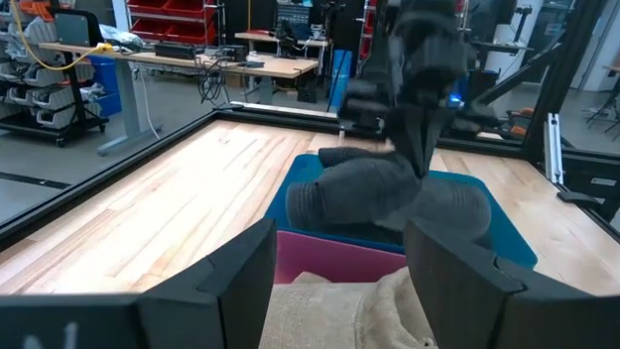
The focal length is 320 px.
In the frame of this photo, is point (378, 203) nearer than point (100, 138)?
Yes

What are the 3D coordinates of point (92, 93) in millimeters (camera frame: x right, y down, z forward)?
(-2261, -841, 3343)

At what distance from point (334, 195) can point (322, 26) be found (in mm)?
3780

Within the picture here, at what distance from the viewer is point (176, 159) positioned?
624 mm

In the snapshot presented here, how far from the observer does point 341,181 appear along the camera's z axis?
1.144 ft

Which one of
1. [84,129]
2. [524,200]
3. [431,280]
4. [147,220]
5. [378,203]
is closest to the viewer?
[431,280]

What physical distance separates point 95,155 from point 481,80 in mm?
3815

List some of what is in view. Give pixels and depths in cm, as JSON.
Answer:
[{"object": "dark hat", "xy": [390, 194], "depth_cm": 34.5}, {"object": "tan hat", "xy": [350, 313], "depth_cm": 23.2}]

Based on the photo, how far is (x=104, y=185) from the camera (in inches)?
19.79

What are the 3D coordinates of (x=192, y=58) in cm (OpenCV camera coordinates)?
(-79.6, -78.6, 219.2)

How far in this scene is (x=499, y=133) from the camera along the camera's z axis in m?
0.859

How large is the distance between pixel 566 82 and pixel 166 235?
789 millimetres

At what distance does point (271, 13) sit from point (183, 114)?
1.615 meters

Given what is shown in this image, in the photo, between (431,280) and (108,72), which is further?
(108,72)

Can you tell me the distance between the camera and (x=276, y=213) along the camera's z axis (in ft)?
1.313

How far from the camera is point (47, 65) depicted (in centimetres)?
261.5

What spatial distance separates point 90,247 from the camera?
1.234 feet

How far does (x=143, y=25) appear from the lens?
4.048 metres
